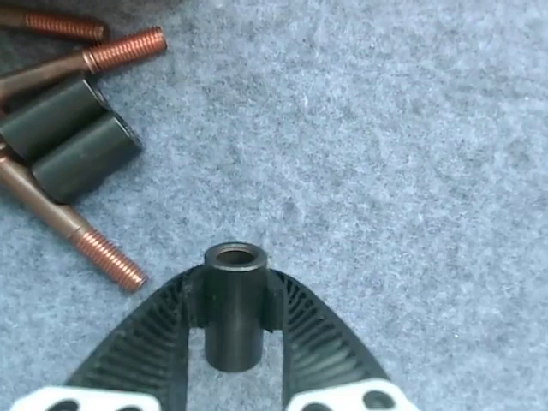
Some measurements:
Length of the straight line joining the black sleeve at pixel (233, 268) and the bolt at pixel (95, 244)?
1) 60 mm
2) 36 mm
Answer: 1) 60 mm
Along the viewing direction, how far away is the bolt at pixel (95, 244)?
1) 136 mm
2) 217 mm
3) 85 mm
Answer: 1) 136 mm
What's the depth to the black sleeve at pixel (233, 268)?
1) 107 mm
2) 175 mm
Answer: 1) 107 mm
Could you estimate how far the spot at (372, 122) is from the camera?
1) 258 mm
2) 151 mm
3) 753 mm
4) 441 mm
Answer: 2) 151 mm
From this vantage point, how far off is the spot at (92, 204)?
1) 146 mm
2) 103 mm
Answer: 1) 146 mm
